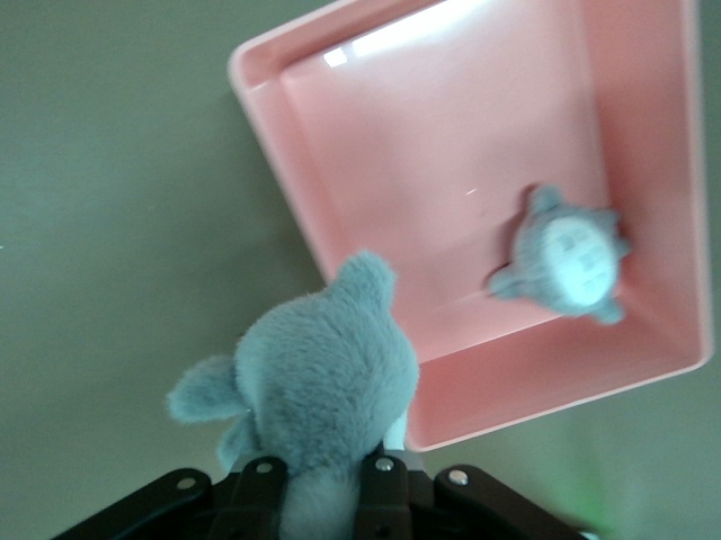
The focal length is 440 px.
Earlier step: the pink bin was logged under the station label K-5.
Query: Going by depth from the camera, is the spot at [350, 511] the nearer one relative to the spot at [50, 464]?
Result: Yep.
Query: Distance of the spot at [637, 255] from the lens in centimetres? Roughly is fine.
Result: 36cm.
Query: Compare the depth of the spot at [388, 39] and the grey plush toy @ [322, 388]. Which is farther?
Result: The spot at [388, 39].
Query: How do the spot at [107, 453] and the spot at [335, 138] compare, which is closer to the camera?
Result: The spot at [335, 138].
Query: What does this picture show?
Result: A black gripper holds a blue-grey plush toy beside a pink bin that has another small plush toy inside it.
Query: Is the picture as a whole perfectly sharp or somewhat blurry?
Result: Blurry
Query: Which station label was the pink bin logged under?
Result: The pink bin was logged under station label K-5.
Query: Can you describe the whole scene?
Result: A pink plastic bin sits on a plain grey-green surface, with a small blue-grey plush toy with a pale belly lying inside it. In the foreground, a black gripper holds a fuzzy blue-grey plush toy near the edge of the bin.
